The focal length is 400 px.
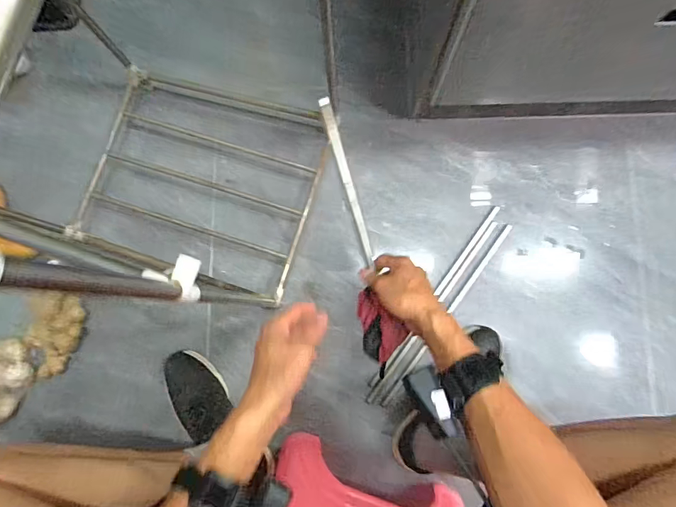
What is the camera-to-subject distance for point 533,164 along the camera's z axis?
2.589 ft

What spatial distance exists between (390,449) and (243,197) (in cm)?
54.5

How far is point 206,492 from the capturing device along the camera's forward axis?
341 millimetres

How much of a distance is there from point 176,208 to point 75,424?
445 mm

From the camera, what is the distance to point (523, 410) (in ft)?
1.211

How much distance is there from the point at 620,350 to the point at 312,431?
0.583 m

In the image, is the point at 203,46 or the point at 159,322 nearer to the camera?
the point at 159,322

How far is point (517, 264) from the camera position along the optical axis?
2.457ft

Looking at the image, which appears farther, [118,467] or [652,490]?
[118,467]

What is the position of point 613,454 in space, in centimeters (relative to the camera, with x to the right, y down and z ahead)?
(27.4, 20.0, 39.7)

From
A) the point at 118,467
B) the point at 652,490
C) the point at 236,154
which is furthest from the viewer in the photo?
the point at 236,154

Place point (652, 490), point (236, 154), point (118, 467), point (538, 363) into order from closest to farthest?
point (652, 490), point (118, 467), point (538, 363), point (236, 154)

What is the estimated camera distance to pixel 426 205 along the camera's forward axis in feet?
2.535

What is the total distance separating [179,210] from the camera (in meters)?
0.780

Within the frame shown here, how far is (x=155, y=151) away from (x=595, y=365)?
0.933 metres

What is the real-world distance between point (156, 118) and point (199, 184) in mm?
166

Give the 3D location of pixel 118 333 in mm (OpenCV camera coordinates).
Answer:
(-421, 154, 748)

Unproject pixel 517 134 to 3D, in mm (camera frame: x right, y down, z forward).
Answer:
(357, -237, 804)

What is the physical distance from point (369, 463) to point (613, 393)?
0.455 meters

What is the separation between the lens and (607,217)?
764 mm

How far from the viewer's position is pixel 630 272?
74.8cm

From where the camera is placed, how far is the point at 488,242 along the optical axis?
751mm
